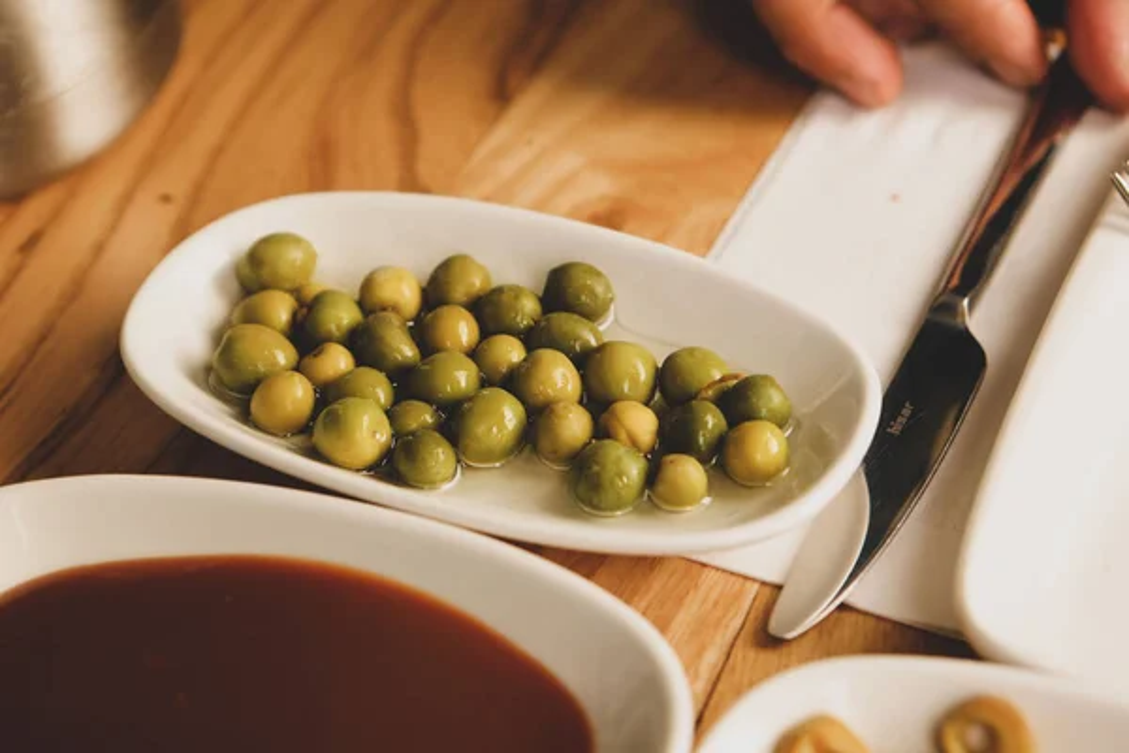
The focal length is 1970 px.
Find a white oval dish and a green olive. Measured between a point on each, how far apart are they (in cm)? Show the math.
White oval dish: pixel (516, 255), depth ~ 48.8 cm
Green olive: pixel (251, 356), depth ~ 45.2 cm
Difference across the image ~ 6.5 cm
Depth difference = 48.8 - 45.2 = 3.6 cm
Straight-line distance = sqrt(difference across the image**2 + depth difference**2) = sqrt(6.5**2 + 3.6**2) = 7.4 cm
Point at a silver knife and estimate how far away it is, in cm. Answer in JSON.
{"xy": [945, 347], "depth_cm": 47.4}
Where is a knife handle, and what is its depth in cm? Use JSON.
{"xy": [1011, 189], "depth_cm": 51.4}
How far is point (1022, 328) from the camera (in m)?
0.487
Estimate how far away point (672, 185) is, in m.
0.532
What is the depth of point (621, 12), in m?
0.593
